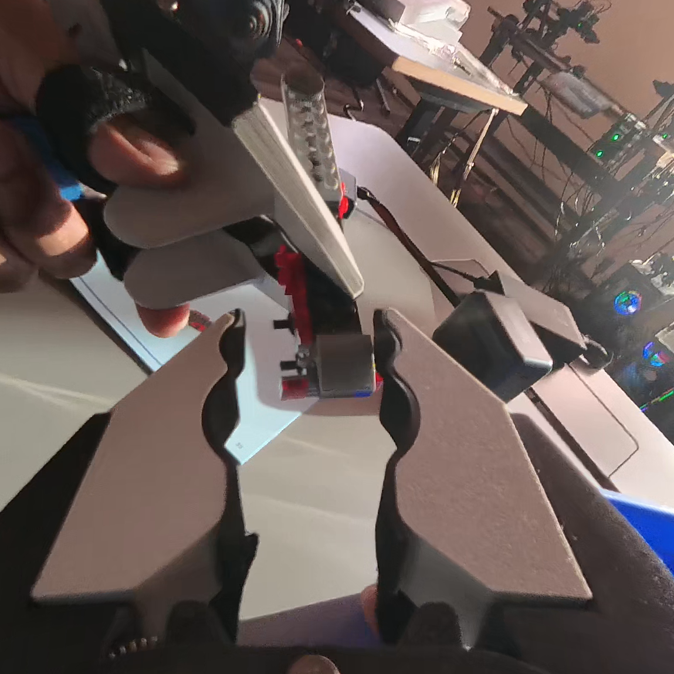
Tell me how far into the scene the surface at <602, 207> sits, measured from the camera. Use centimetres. Close to 261.5 centimetres.
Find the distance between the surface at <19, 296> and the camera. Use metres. 0.234 metres from the camera.
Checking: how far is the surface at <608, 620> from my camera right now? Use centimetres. It's 6.1 centimetres away.
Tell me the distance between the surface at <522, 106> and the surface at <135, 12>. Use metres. Around 1.711 metres.
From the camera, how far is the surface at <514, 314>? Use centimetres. Maybe 37.0 centimetres.
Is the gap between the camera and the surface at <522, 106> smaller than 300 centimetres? Yes
